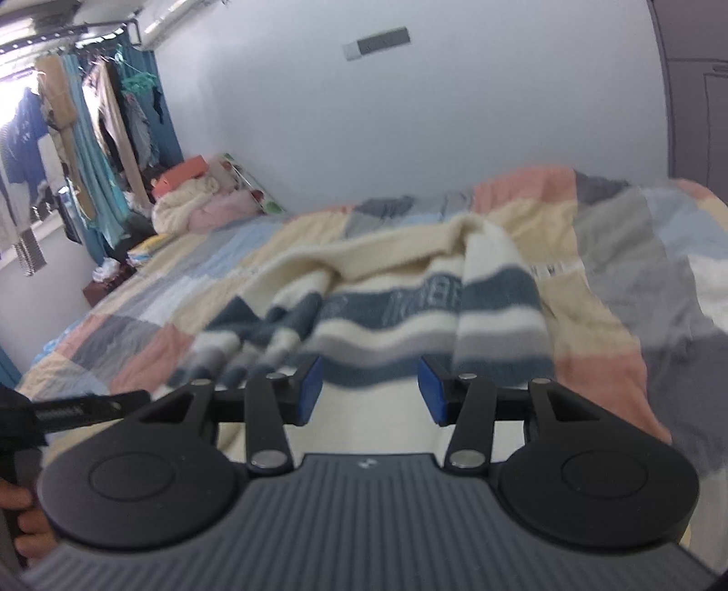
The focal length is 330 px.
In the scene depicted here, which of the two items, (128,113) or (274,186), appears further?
(274,186)

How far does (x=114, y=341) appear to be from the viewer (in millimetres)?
600

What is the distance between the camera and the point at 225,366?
407 millimetres

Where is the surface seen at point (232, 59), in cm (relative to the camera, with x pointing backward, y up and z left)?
(-162.9, 134.7, 82.3)

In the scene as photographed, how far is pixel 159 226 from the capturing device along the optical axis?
5.967 ft

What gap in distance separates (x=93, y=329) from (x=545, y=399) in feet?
3.264

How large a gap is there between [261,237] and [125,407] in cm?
73.0

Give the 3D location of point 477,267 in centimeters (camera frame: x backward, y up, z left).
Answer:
(-41.3, 1.8, -13.7)

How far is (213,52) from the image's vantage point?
5.330ft

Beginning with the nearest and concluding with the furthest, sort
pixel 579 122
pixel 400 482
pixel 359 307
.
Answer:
pixel 400 482 → pixel 359 307 → pixel 579 122

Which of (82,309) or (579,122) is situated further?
(82,309)

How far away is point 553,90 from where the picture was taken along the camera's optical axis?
1.200 metres

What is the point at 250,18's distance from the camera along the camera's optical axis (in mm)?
1442

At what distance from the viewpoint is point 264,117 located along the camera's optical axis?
1807 millimetres

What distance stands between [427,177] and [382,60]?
650 mm

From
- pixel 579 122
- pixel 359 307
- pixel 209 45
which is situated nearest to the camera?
pixel 359 307

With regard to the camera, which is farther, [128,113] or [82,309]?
[82,309]

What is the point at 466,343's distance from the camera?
29.2 cm

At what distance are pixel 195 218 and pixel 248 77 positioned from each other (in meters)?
0.903

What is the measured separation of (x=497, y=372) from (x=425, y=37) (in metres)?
1.608

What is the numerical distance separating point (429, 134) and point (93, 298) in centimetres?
240.3

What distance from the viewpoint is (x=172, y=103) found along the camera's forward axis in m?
1.935

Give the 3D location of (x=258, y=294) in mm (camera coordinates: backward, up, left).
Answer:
(-534, -21, 179)
